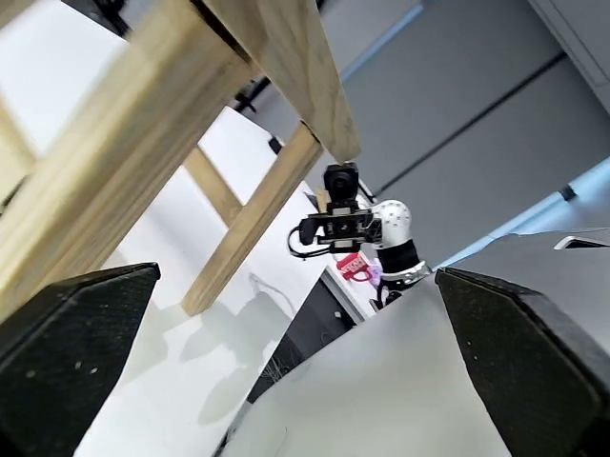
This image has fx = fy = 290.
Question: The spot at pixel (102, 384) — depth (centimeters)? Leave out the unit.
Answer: 7.1

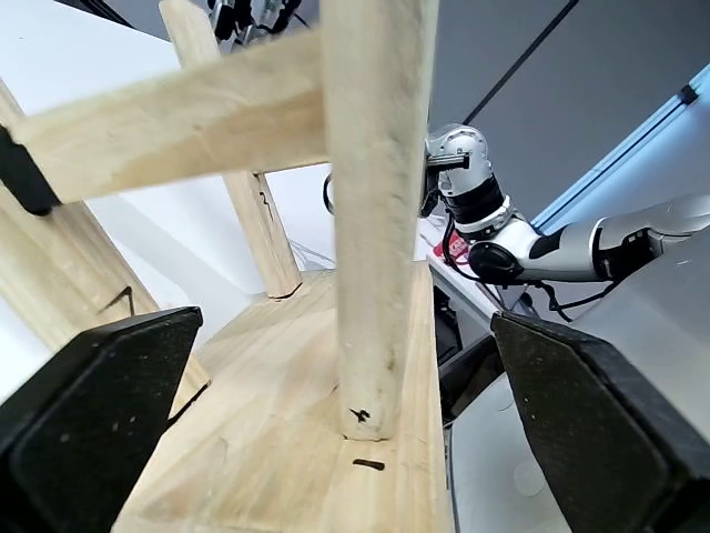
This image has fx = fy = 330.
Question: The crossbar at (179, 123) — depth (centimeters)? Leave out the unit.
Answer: 9.7

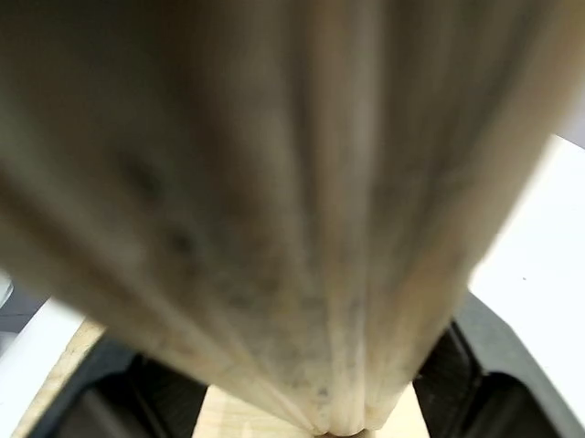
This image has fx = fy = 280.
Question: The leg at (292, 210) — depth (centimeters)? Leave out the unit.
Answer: 5.9

